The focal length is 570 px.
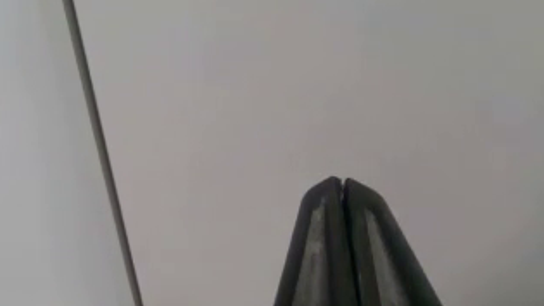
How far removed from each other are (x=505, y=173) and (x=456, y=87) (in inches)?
2.30

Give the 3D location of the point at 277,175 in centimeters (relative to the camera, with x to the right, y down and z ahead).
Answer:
(0.3, 1.2, 28.0)

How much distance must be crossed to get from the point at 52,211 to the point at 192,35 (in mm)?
389

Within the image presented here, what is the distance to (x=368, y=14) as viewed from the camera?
9.58 inches

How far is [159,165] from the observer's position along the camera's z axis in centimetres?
27.3

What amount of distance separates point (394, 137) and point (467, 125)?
3.5 centimetres

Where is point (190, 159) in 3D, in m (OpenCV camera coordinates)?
(-0.038, 0.004, 0.273)

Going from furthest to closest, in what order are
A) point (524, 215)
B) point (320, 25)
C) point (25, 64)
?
1. point (25, 64)
2. point (524, 215)
3. point (320, 25)

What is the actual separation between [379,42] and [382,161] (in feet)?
0.197

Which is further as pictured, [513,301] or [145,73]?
[513,301]

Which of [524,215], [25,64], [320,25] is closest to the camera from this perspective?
[320,25]

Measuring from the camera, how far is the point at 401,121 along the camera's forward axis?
0.268 metres

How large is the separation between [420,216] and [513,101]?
2.94 inches

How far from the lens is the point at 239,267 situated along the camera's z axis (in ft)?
1.015

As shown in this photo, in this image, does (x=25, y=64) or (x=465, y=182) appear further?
(x=25, y=64)

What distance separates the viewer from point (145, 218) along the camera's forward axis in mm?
290

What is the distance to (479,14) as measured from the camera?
0.245 m

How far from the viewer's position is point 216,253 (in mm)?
303

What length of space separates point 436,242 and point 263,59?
14.1 cm

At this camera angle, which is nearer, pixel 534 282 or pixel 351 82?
pixel 351 82

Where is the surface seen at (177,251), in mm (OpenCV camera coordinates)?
(-51, 53, 301)

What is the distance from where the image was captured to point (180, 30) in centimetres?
24.2

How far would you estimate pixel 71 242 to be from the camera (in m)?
0.589
